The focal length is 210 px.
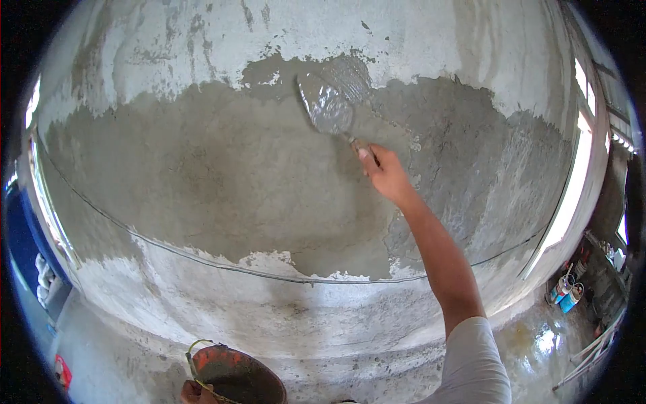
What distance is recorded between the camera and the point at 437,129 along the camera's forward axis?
47.0cm

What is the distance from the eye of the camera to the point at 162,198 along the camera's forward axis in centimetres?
52.7

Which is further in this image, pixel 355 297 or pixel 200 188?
pixel 355 297

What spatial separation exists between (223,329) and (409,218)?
113.0cm

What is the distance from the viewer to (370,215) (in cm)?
60.5

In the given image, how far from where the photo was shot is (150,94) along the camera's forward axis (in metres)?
0.362

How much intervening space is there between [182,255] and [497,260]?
1.494 meters

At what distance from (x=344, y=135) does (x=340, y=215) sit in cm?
23.9

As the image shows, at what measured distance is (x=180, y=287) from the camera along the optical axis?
72.6 centimetres

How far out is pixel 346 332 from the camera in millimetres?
980

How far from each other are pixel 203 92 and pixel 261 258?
1.765 ft

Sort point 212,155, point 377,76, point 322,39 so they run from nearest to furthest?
point 322,39 → point 377,76 → point 212,155

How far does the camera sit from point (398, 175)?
38.1cm

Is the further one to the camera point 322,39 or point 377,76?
point 377,76

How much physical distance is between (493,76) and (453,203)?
1.500 ft

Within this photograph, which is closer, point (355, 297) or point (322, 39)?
point (322, 39)

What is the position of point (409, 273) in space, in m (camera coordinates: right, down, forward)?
(0.348, 0.272, 0.749)

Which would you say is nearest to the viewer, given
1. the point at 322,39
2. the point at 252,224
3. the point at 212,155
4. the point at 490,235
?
the point at 322,39

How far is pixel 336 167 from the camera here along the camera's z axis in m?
0.530

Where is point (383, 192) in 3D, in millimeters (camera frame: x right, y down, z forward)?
(114, -26, 383)

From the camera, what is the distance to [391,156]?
0.396m

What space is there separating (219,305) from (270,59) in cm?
97.5

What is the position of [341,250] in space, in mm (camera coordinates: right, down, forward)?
(59, 146, 665)
